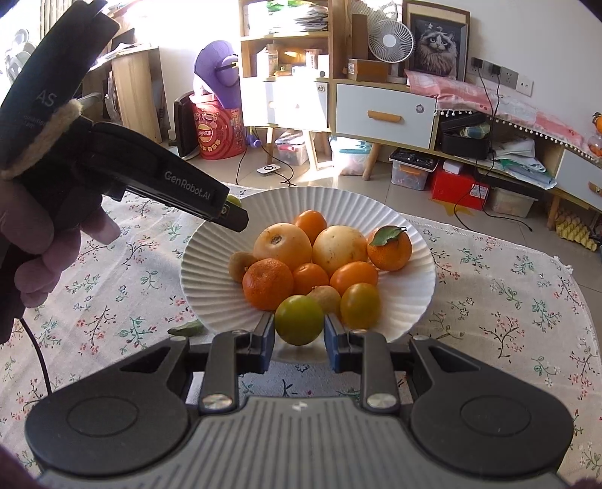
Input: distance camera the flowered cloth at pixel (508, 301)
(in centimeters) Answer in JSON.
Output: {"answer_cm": 22.5}
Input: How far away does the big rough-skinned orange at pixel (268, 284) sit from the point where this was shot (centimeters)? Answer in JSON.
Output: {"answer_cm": 19.1}
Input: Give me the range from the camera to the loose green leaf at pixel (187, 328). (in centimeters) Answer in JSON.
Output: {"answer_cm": 21.8}
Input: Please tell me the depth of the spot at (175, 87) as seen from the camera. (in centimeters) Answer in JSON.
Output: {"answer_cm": 138.5}
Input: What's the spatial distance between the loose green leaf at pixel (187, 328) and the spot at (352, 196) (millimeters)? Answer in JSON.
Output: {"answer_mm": 212}
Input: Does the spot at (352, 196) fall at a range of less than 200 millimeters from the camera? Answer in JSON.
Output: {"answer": false}
